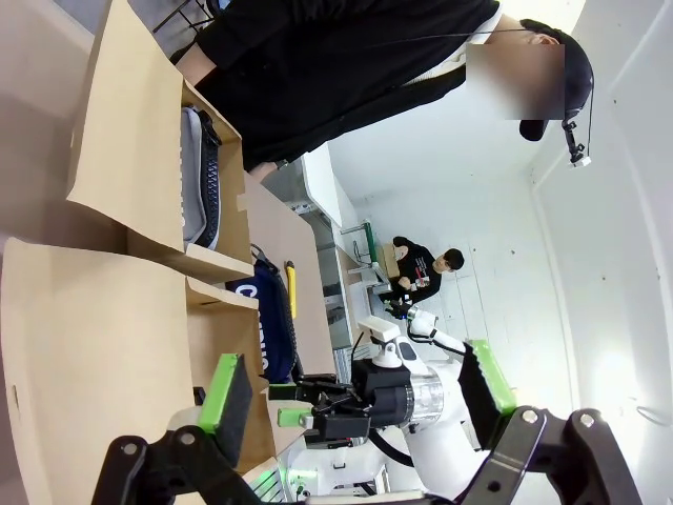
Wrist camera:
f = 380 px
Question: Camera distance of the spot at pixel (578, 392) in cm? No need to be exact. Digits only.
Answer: 279

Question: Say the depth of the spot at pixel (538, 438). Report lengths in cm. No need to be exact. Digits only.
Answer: 8

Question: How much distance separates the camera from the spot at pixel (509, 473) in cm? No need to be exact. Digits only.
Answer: 7

